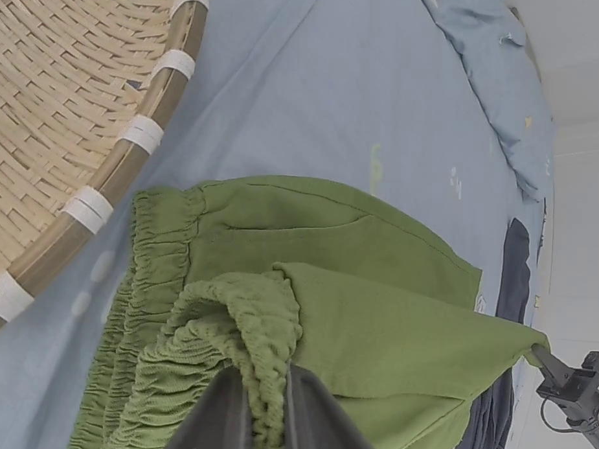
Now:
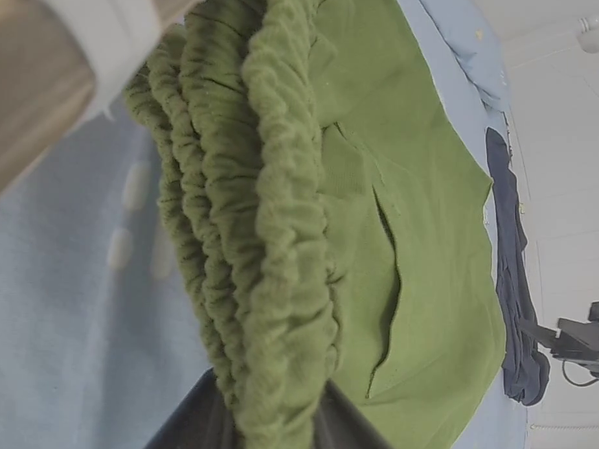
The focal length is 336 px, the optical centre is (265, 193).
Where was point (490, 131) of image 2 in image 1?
[514, 223]
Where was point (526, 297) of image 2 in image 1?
[505, 394]
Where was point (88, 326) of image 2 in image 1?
[49, 348]
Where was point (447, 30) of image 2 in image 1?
[493, 114]
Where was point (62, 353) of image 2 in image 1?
[29, 359]
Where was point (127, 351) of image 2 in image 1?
[71, 369]
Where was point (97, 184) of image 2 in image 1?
[74, 261]
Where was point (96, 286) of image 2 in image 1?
[59, 325]
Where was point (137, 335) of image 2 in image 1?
[79, 361]
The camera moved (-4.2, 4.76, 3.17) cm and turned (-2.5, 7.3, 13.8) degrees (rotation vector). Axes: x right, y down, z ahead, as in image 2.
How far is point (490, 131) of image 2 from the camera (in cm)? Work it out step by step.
Same point in image 1: (514, 223)
Lens distortion: too large to triangulate
Depth ≈ 62.3 cm
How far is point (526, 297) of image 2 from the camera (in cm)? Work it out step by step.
Same point in image 1: (505, 394)
Lens distortion: too large to triangulate
Depth ≈ 54.5 cm
